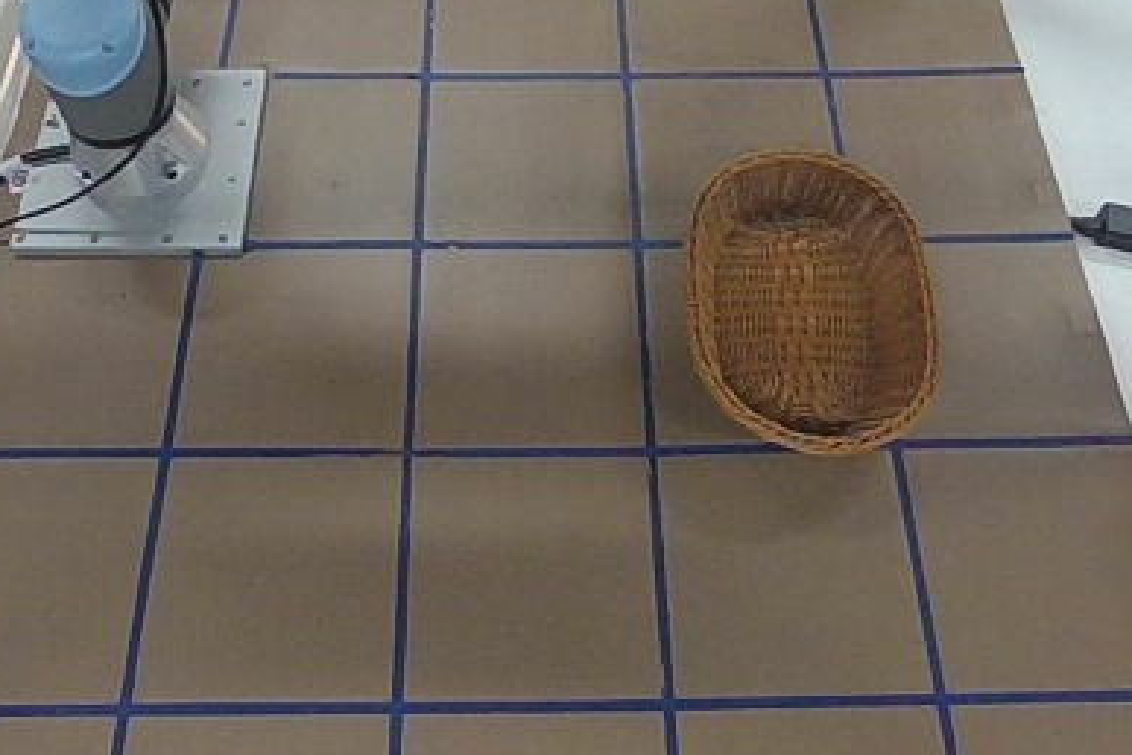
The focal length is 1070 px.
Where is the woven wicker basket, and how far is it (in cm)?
(811, 273), 114.1 cm
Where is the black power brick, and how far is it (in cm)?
(1112, 223), 126.5 cm
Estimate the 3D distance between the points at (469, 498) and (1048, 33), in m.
1.012
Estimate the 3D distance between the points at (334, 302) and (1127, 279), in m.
0.910
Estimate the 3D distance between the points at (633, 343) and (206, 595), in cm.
48.4
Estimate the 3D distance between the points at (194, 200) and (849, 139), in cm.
75.4
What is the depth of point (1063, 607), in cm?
98.3
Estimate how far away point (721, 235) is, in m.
1.156
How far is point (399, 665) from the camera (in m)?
0.965
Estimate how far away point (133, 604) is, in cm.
99.3
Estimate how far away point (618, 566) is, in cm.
100.6
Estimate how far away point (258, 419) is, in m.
1.083
